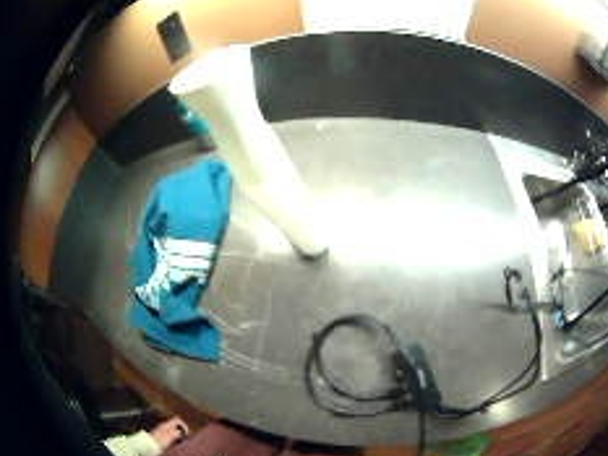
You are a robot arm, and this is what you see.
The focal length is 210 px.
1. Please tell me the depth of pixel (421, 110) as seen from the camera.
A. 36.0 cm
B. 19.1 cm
A.
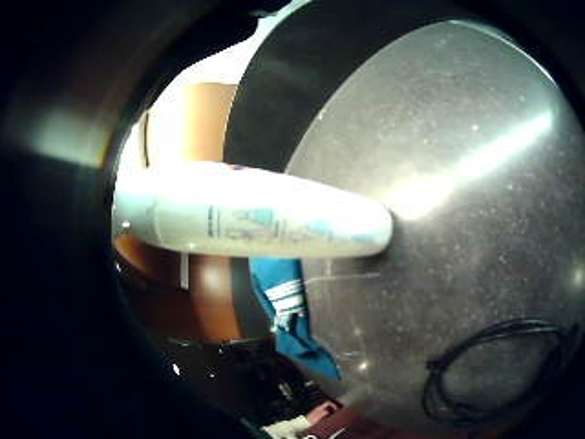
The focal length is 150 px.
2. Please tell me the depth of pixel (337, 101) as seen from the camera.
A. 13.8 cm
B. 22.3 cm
B.
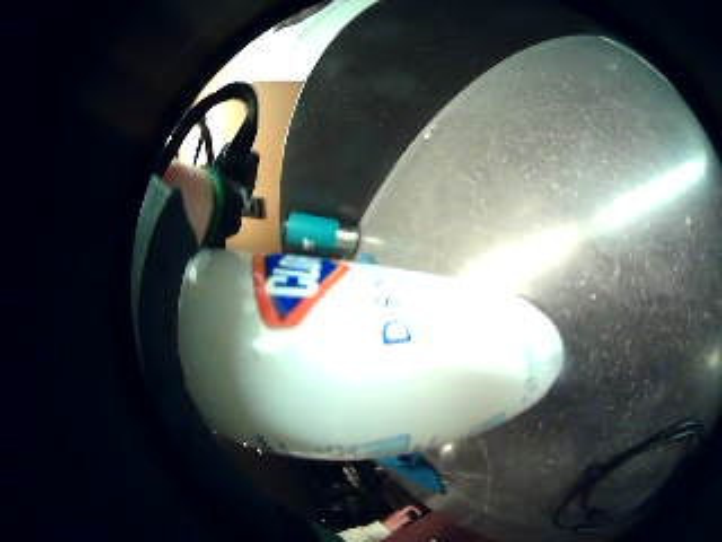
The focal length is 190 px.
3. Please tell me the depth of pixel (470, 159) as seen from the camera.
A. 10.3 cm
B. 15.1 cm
B.
